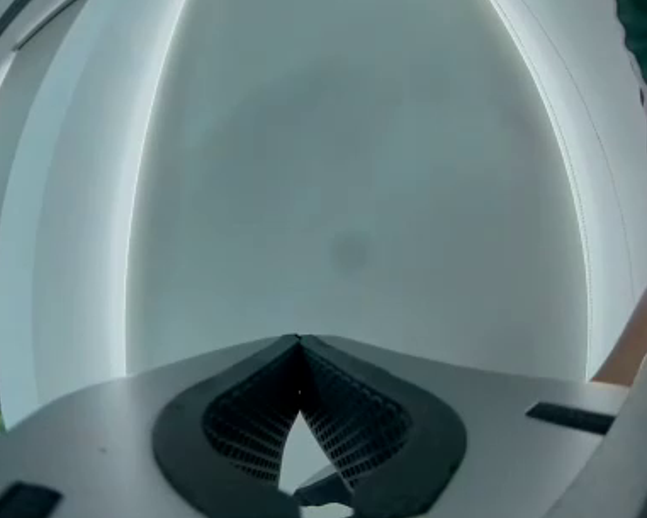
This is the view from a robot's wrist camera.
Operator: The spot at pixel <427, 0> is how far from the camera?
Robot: Approx. 13.8 inches.
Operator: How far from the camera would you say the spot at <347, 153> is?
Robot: Approx. 14.2 inches.
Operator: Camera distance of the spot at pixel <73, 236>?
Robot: Approx. 12.3 inches.
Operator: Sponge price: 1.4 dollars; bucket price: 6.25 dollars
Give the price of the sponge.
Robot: 1.4 dollars
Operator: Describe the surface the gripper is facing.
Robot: It is a plain, smooth, pale grey surface with bright strips along its left and right sides.
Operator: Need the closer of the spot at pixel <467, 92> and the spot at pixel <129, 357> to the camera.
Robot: The spot at pixel <467, 92>.
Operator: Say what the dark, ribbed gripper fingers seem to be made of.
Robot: Black rubber or flexible plastic
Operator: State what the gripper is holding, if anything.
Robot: The gripper does not appear to be holding anything.
